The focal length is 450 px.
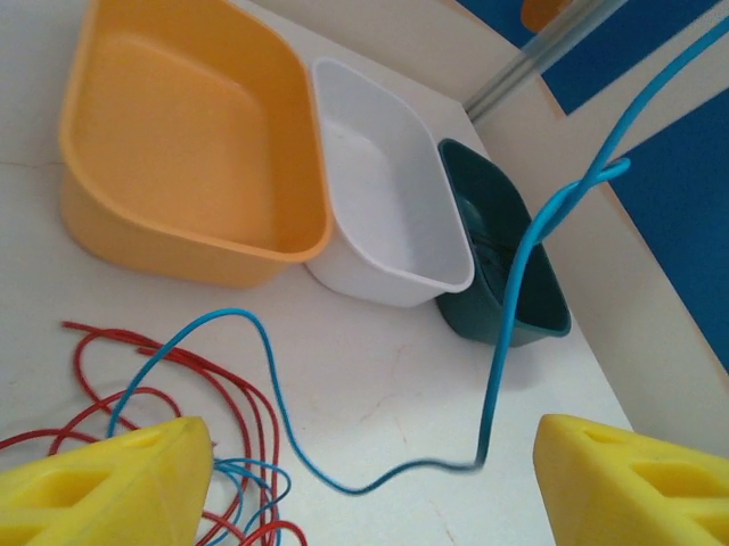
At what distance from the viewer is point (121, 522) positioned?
0.063 metres

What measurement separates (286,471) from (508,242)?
42.0 centimetres

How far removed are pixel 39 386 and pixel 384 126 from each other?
1.350 ft

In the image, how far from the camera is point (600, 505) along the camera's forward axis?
0.069 metres

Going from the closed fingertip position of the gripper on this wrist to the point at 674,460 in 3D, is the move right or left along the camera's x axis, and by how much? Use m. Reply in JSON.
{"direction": "right", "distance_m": 0.048}

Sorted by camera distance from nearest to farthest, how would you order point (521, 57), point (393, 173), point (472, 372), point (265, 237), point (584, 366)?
point (265, 237)
point (472, 372)
point (393, 173)
point (584, 366)
point (521, 57)

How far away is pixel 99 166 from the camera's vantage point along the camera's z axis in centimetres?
28.6

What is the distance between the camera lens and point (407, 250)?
465 millimetres

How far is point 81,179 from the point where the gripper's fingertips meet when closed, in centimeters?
19.3

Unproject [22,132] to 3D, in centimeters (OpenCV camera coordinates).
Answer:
(-20.7, -8.5, 26.8)

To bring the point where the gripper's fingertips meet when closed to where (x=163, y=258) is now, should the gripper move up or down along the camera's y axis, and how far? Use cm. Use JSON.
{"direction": "up", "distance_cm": 4.3}

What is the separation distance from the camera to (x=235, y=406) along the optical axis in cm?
26.7

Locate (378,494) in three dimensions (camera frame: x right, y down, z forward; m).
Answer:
(0.009, 0.152, 0.305)

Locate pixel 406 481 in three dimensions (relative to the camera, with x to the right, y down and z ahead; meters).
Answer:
(0.030, 0.152, 0.324)

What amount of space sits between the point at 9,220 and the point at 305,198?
0.179 metres

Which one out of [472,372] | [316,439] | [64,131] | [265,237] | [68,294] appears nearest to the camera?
[64,131]

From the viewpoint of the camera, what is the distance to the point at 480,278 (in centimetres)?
41.1

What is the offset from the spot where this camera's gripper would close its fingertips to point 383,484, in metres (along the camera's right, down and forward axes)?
(0.011, 0.113, 0.217)

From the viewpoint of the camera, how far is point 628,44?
2.278 ft

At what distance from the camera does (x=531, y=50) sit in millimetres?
771

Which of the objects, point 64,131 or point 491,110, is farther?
point 491,110

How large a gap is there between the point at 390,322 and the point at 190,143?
220 millimetres

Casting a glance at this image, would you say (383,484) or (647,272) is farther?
(647,272)

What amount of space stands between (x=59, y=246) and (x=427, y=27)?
23.62 inches

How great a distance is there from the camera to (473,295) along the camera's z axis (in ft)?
1.373

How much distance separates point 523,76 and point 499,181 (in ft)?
1.069

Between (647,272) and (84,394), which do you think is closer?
(84,394)
